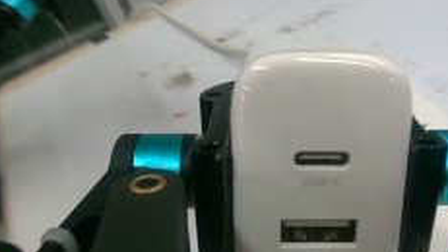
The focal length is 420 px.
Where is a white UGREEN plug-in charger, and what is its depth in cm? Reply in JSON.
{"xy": [320, 105], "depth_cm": 8.1}
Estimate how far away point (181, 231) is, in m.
0.065
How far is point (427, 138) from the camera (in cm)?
8.9
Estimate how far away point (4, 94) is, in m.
0.482
